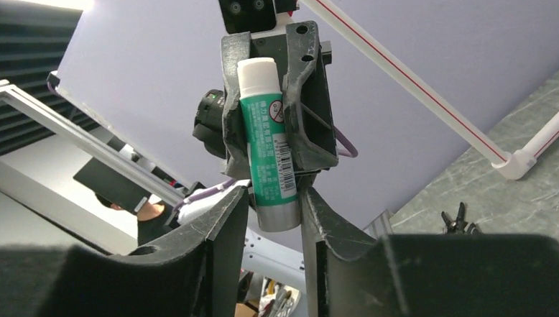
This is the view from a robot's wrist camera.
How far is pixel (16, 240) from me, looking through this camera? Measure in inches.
about 114.9 inches
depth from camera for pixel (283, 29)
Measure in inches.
about 9.4 inches
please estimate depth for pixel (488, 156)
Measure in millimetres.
about 503 millimetres
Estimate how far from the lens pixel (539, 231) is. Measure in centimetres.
about 43.8 centimetres
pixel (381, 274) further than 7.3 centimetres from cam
no
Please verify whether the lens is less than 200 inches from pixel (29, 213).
yes
